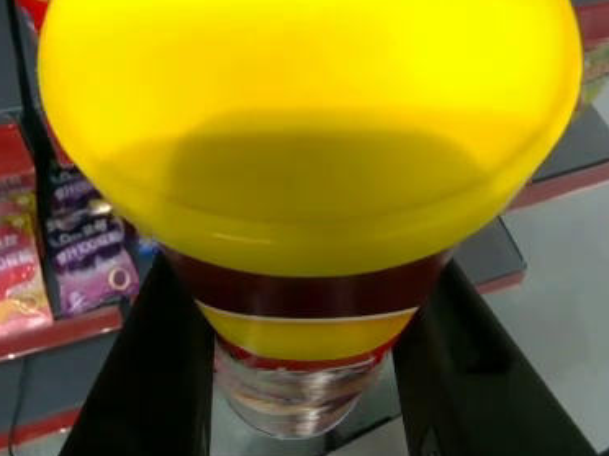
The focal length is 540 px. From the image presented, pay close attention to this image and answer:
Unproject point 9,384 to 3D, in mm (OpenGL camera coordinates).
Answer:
(-583, -310, -1002)

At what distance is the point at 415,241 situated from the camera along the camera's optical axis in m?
0.054

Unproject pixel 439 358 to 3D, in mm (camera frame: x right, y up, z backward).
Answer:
(19, -18, -77)

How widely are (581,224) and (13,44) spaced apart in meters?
1.316

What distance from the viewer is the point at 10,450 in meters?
1.006

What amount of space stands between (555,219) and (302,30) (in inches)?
56.68

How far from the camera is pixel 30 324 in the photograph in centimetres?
68.7

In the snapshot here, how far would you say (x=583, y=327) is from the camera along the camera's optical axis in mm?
1276

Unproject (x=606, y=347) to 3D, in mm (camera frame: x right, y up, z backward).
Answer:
(673, -269, -1264)

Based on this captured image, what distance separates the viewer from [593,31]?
0.495 m

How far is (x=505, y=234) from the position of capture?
52.23 inches

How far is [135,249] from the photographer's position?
2.417 ft

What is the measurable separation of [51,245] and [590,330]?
115.8cm

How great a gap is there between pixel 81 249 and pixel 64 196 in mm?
94

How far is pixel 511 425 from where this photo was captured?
2.63 inches

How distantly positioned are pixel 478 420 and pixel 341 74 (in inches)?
1.76

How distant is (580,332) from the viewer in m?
1.272
